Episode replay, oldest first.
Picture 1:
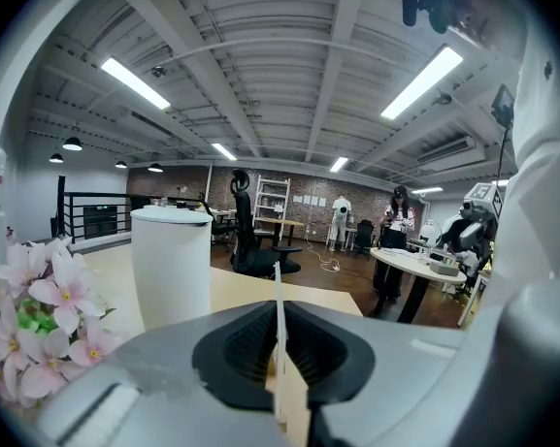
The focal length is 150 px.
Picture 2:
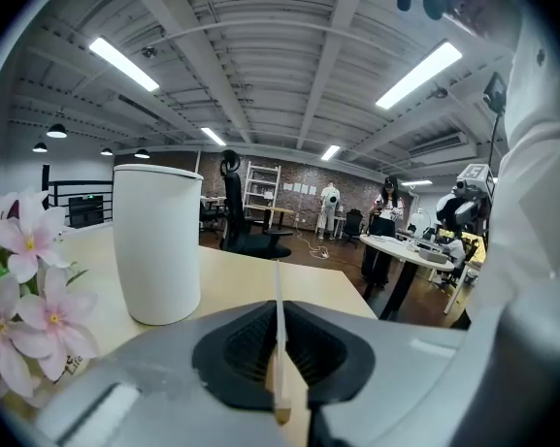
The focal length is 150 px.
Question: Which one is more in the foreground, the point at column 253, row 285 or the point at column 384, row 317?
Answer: The point at column 253, row 285 is closer.

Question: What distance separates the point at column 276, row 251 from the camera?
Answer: It's roughly 1.20 m from the lens.

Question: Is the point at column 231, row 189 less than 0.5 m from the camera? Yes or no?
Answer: No.

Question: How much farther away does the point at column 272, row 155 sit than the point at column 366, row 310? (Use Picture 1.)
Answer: Close to 3.23 m.

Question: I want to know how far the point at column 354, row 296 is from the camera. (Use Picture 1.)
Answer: 1.79 m.

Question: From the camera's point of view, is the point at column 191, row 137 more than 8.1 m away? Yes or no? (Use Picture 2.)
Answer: No.

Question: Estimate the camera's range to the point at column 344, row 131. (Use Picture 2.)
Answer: 3.03 m, roughly.

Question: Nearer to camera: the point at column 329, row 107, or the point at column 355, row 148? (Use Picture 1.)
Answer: The point at column 329, row 107, by the look of it.

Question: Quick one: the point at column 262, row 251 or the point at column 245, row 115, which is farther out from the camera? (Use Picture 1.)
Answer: The point at column 245, row 115.

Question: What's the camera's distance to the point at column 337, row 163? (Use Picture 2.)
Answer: 4.50 m, roughly.

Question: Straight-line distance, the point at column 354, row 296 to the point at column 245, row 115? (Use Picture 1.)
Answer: 3.79 m

